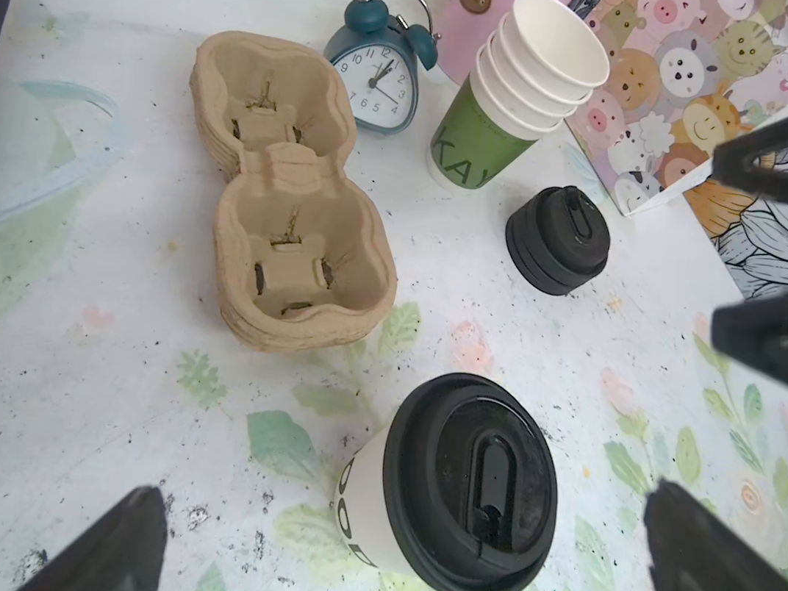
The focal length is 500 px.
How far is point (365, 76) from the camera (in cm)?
41.5
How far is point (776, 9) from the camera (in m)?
0.443
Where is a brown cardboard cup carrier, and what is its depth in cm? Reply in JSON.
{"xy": [306, 273], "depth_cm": 33.3}
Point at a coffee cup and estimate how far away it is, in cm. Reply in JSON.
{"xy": [448, 491], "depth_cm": 20.4}
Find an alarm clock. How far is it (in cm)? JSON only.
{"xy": [375, 50], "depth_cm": 40.2}
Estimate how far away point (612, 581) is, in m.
0.359
